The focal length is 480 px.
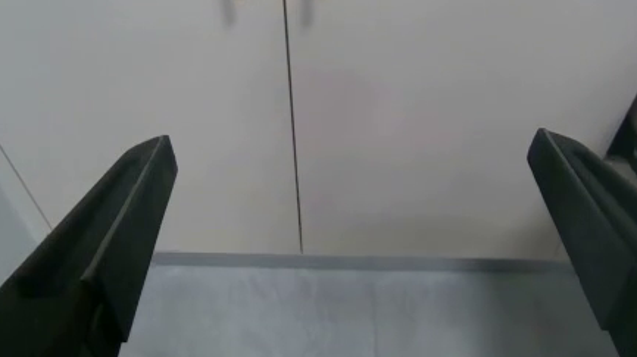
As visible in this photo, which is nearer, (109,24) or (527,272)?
(109,24)

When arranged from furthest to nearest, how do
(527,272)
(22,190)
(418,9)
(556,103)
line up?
(527,272)
(22,190)
(556,103)
(418,9)

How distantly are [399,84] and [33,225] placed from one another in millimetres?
555

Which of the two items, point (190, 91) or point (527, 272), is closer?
point (190, 91)

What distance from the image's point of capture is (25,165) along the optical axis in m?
0.61

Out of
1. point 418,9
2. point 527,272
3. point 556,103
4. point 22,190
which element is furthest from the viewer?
point 527,272

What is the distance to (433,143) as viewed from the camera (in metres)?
0.59

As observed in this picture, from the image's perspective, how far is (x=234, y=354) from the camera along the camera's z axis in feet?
2.40

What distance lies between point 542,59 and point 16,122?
0.60 metres

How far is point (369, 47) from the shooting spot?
49.4 centimetres

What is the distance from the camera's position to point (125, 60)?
0.51 metres

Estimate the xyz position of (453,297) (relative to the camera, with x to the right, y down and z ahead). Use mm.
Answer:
(222, 196, 797)

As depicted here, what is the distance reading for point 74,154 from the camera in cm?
59.9

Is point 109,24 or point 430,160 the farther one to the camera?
point 430,160

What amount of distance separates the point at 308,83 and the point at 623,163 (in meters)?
0.40

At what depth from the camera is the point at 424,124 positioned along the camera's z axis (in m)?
0.56

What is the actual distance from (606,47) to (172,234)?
0.60m

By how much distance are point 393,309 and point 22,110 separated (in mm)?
592

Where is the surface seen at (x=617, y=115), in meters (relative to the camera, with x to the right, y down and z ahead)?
(0.344, -0.073, 0.552)

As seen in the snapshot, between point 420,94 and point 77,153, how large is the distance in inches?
16.68

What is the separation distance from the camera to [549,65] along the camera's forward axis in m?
0.51

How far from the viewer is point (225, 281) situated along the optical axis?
0.81 metres

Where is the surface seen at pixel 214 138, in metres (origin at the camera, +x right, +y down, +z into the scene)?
(-0.127, -0.049, 0.583)
